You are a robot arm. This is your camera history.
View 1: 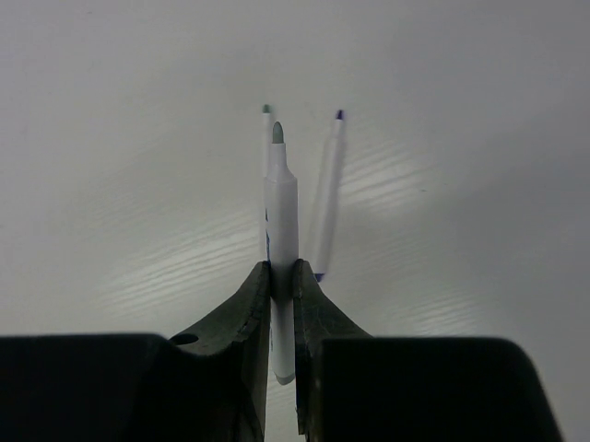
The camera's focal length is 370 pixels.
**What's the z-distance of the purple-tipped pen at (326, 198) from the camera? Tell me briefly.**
Its depth is about 23.5 cm.

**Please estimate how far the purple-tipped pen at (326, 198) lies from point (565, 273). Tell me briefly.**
Straight line: 15.5 cm.

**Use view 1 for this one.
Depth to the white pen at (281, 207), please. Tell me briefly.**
Looks like 13.4 cm.

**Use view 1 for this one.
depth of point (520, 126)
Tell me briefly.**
I'd estimate 22.5 cm.

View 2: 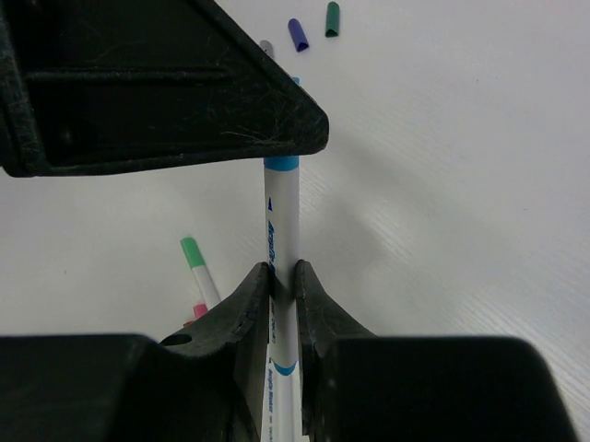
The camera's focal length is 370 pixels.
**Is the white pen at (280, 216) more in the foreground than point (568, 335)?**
Yes

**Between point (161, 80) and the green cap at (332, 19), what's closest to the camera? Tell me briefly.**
Point (161, 80) is closest.

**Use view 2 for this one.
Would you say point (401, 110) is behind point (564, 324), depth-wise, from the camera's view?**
Yes

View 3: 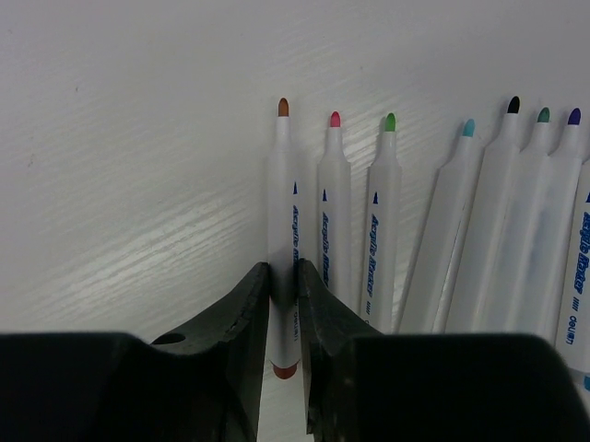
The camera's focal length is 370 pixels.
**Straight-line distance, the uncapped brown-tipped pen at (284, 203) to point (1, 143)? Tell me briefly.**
approx 11.8 cm

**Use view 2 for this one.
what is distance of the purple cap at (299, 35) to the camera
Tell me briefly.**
Somewhere near 34.1 cm.

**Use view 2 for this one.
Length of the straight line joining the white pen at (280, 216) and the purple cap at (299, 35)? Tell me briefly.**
Just about 27.4 cm.

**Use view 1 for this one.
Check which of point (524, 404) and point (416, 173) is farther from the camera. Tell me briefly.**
It would be point (416, 173).

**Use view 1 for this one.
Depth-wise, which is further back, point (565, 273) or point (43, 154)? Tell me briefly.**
Point (43, 154), I'd say.

